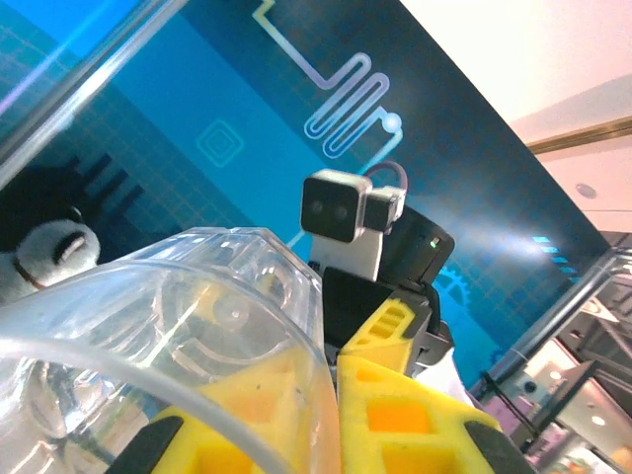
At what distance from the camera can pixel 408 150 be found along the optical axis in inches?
31.08

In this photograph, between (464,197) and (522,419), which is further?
(464,197)

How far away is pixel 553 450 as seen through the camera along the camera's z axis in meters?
2.988

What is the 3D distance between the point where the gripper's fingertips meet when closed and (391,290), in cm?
15.8

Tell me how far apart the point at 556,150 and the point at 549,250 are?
6.824 ft

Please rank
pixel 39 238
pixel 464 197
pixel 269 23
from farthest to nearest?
1. pixel 464 197
2. pixel 269 23
3. pixel 39 238

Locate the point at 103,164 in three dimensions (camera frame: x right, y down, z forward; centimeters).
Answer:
(-42.3, -14.3, 75.9)

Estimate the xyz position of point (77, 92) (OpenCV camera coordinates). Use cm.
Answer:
(-45.0, -27.2, 71.7)

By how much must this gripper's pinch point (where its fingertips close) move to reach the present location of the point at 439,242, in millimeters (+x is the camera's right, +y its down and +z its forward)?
(101, -29, 224)

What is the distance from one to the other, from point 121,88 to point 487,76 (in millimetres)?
2078

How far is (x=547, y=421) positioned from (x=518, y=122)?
2374 millimetres

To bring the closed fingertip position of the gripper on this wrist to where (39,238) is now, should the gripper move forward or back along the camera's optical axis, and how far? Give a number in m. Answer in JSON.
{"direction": "forward", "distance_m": 0.483}

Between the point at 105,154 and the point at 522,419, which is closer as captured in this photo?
the point at 522,419

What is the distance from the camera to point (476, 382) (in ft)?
2.759

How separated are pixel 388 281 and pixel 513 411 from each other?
550 mm

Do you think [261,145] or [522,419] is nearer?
[522,419]

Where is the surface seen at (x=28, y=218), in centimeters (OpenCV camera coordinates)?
(-57.7, -3.6, 76.2)

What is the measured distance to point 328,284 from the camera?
0.260 m

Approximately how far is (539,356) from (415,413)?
0.908 metres

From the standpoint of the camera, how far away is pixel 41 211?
0.762 meters

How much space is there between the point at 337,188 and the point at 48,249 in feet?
1.720

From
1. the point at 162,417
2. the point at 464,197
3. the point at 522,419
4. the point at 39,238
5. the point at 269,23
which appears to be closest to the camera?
the point at 162,417

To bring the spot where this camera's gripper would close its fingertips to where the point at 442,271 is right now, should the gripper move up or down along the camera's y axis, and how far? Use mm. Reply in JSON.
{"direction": "down", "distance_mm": 39}

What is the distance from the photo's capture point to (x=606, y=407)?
3375 millimetres

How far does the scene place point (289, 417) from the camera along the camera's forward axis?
63 millimetres

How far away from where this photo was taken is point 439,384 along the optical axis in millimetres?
422

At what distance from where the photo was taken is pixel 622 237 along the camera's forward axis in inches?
108.41
